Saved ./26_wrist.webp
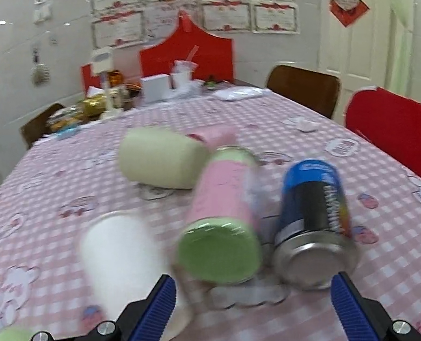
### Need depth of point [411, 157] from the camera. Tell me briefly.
46.7 centimetres.

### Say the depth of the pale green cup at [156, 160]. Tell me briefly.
About 29.6 centimetres from the camera.

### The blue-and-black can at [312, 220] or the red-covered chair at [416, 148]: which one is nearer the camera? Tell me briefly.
Closer: the blue-and-black can

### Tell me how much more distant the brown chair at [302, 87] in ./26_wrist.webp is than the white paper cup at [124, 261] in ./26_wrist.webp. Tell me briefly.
My estimate is 68.4 centimetres.

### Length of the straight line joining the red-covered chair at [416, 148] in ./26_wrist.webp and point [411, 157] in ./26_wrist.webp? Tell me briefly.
Somewhere around 2.8 centimetres.

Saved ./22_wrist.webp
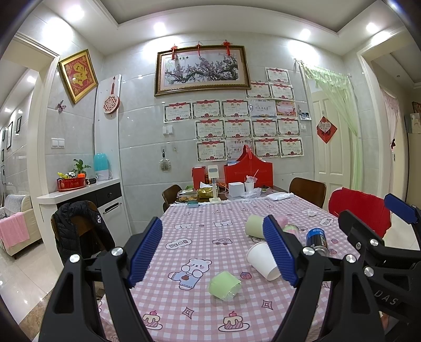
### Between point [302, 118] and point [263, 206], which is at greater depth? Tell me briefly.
Point [302, 118] is the more distant one.

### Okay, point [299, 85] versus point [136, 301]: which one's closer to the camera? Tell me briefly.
That's point [136, 301].

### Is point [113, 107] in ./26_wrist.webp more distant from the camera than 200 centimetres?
no

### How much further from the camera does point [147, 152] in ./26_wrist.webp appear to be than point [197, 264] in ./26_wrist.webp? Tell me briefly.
Looks like 12.1 centimetres.

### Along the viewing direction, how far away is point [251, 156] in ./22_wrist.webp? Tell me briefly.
The camera is 127.6 centimetres from point [251, 156] in ./22_wrist.webp.

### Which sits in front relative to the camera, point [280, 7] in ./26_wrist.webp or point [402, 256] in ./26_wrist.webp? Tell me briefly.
That's point [402, 256] in ./26_wrist.webp.

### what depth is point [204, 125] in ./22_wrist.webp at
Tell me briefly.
About 146.5 centimetres from the camera.

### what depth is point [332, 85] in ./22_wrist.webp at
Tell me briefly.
It's about 135.7 centimetres away.

